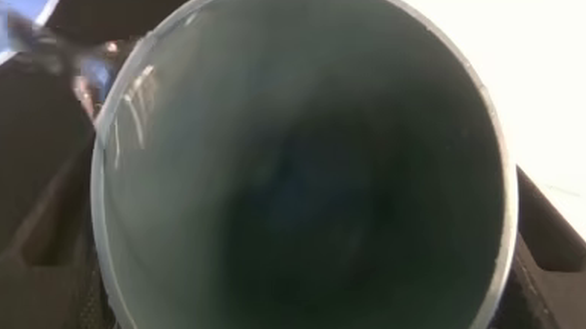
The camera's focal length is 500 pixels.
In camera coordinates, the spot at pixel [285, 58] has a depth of 10.4 cm.
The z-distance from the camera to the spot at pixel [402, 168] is 11.4 cm.
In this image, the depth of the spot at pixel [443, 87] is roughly 9.1 cm.
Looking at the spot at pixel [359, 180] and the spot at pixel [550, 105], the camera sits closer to the spot at pixel [359, 180].
